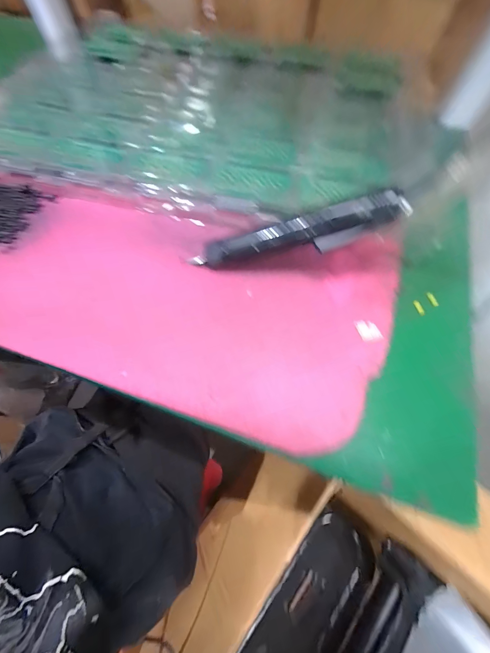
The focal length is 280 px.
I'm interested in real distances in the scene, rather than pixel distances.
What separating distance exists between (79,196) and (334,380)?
1.333 ft

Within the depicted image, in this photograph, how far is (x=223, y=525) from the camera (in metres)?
0.547

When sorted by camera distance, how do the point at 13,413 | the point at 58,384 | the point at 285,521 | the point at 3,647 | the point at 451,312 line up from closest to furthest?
1. the point at 3,647
2. the point at 451,312
3. the point at 285,521
4. the point at 13,413
5. the point at 58,384

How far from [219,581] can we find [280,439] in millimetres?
365

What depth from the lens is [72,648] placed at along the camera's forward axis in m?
0.216

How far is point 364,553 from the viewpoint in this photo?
0.622 meters

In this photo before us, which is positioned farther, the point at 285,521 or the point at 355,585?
the point at 355,585

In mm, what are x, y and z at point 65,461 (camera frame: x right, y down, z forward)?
(-247, 183, 375)

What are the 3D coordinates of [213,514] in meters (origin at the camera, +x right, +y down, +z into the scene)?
(-0.070, 0.398, 0.602)

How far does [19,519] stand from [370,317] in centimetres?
43.1

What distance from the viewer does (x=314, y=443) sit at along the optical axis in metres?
0.247

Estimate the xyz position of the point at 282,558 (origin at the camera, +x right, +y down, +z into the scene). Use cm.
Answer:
(5.2, 32.9, 41.0)

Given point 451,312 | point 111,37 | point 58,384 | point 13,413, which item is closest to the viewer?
point 451,312

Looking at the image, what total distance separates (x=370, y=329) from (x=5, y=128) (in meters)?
0.584

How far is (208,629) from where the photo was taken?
1.320 feet

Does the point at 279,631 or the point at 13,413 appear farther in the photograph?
the point at 13,413

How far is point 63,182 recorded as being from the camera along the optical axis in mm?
359

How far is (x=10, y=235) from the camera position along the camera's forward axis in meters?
0.338

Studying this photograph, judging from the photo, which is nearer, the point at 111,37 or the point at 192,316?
the point at 192,316

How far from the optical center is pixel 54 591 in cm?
24.4

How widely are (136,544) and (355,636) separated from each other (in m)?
0.513

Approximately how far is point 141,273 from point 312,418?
248 mm

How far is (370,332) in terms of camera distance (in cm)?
28.8
